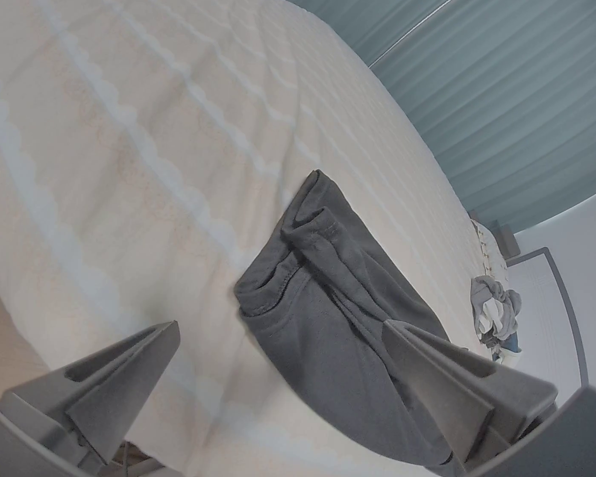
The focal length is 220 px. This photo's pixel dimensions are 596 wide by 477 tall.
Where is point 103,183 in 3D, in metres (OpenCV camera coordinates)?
(-0.112, -0.030, 0.097)

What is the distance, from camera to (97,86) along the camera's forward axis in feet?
0.331

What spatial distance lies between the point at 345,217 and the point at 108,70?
0.867ft

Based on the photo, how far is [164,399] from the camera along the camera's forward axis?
3.57 inches

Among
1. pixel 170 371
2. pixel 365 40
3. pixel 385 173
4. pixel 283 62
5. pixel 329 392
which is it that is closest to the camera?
pixel 170 371

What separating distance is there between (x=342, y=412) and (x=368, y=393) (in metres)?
0.032

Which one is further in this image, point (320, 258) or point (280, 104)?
point (280, 104)

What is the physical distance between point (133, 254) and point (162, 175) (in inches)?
2.21

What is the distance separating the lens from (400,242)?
0.330 m

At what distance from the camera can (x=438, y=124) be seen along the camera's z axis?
4.140ft

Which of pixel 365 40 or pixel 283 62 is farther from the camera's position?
pixel 365 40

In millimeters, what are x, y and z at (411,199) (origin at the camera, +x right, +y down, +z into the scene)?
(247, -80, 451)

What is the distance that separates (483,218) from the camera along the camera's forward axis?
149.6cm

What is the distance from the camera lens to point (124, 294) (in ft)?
0.305

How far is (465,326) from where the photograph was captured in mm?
459

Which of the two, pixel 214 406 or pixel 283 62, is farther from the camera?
pixel 283 62

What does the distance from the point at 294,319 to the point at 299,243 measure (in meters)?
0.057

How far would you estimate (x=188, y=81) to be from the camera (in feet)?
0.524

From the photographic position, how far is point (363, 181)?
1.036ft

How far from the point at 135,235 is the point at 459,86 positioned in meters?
1.755

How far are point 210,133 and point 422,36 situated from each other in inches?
64.73

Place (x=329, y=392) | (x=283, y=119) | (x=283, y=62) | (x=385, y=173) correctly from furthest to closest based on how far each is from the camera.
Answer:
(x=385, y=173)
(x=283, y=62)
(x=283, y=119)
(x=329, y=392)

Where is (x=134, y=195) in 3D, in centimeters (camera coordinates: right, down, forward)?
(-9.7, -2.4, 11.0)
